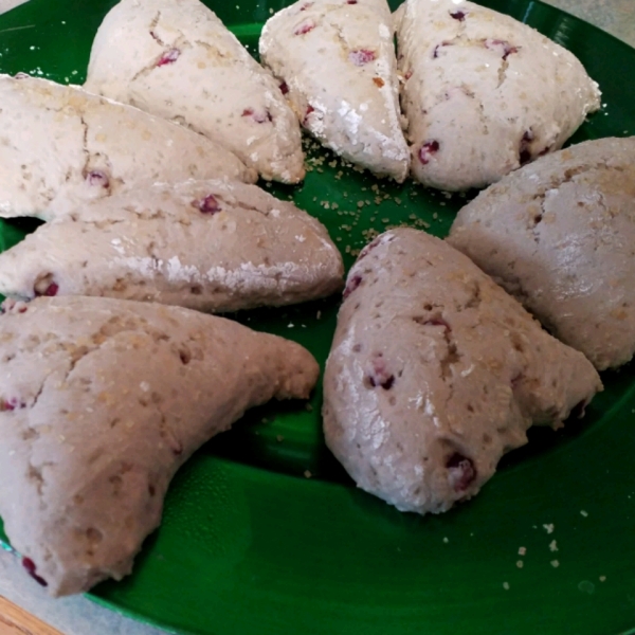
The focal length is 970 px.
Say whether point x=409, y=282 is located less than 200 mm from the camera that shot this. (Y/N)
N
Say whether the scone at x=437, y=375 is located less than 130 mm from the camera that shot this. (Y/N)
N
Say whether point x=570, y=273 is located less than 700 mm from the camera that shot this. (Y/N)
Y
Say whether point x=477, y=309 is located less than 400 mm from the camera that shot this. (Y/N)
Y
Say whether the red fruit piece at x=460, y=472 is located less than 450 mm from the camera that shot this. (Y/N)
Y
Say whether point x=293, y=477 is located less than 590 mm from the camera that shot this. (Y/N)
Y
